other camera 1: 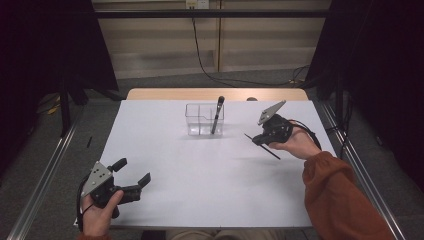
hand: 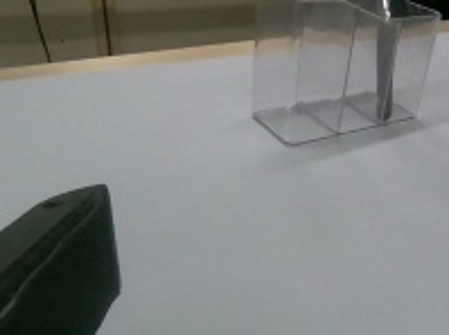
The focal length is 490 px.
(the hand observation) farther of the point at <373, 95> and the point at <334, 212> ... The point at <373, 95>.
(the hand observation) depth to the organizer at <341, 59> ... 31.7cm.
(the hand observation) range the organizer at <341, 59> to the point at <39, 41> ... 131.2cm.
